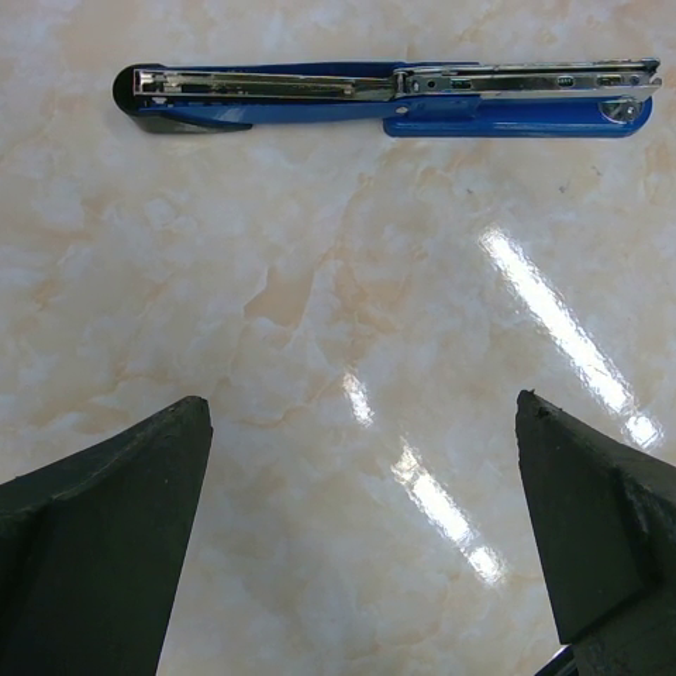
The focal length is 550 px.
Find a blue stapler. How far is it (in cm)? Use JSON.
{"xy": [595, 97], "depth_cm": 29.2}
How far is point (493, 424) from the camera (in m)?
0.299
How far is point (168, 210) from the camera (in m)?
0.293
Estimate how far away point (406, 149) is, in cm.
30.5
